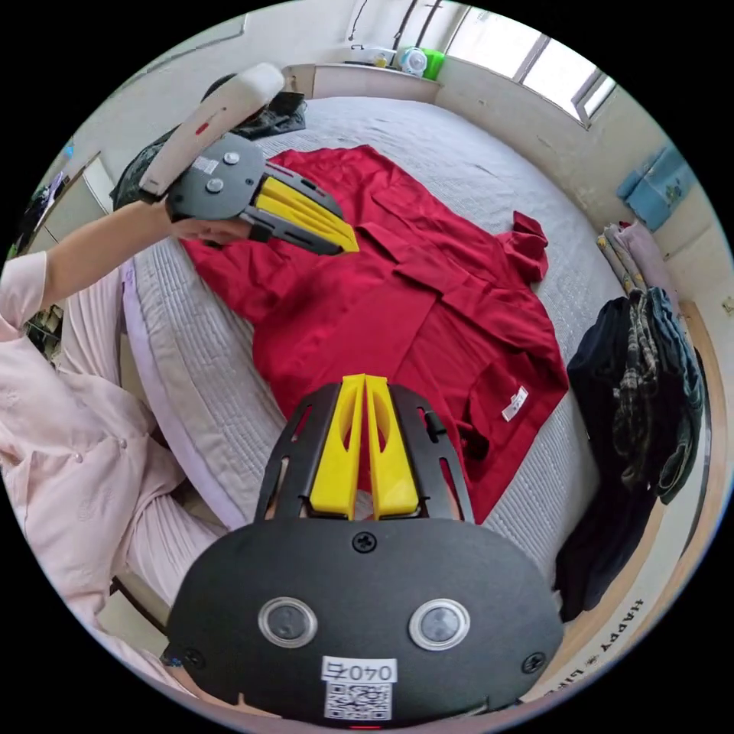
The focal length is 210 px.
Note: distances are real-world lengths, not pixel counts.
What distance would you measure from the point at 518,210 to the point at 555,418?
59.8cm

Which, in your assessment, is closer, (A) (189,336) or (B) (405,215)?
(A) (189,336)

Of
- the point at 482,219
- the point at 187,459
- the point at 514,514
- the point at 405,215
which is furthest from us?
the point at 482,219

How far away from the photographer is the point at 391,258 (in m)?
0.270

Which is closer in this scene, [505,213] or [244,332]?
[244,332]

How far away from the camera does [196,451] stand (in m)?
0.192

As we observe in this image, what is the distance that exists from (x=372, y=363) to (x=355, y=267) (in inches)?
5.18

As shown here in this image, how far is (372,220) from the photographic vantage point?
286mm

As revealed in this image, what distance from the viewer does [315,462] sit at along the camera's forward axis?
2.75 inches

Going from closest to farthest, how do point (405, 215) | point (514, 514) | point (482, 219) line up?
point (514, 514) < point (405, 215) < point (482, 219)

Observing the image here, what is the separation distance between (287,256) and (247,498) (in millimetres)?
291

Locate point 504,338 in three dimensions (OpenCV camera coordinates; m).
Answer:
(0.199, -0.054, 0.276)

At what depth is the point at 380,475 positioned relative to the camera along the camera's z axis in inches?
2.67

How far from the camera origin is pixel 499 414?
247 millimetres

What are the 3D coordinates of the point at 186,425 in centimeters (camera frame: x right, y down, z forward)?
(-21.3, 5.9, 19.4)

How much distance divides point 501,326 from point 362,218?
0.884 ft

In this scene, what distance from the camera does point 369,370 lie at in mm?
223

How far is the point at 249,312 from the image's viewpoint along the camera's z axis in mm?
217

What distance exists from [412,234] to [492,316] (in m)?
0.181

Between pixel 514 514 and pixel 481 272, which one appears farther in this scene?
pixel 481 272

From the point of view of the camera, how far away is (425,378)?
0.747 feet

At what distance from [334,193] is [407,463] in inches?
16.34

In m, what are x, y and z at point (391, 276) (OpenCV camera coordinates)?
(0.031, -0.129, 0.264)
